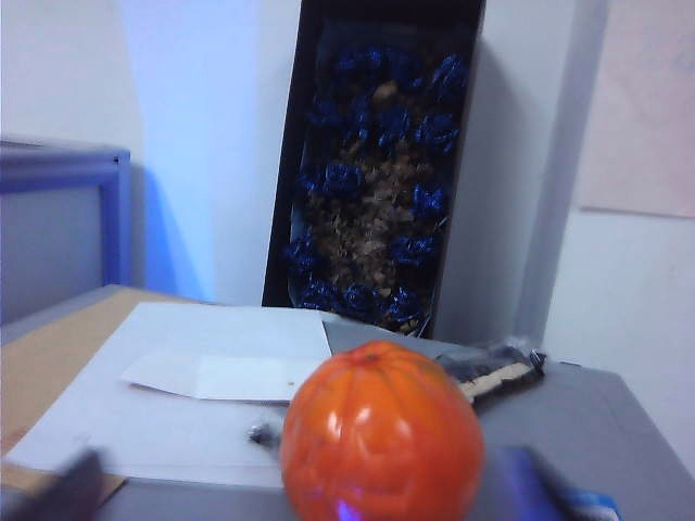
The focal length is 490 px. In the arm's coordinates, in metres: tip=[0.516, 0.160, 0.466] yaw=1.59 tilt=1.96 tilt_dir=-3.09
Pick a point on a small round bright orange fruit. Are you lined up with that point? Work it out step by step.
Small round bright orange fruit: at (382, 440)
Going straight down, the gripper lands: below the picture
Offset right in the picture ≈ 0.021 m
Offset up in the picture ≈ 0.065 m
Picture right, in the arm's axes = (cos(yaw), sin(yaw)) = (cos(1.59), sin(1.59)) = (-0.019, 1.000)
Picture up, in the arm's axes = (-sin(yaw), cos(yaw)) = (-1.000, -0.019)
Move = offset right × picture right + offset up × picture up = 0.021 × (-0.019, 1.000) + 0.065 × (-1.000, -0.019) = (-0.065, 0.020) m
New position = tip + move = (0.516, 0.160) + (-0.065, 0.020) = (0.451, 0.180) m
Length of the move = √((-0.065)² + 0.020²) = 0.068 m
Lined up (within 0.02 m)? 0.068 ≥ 0.02, so no
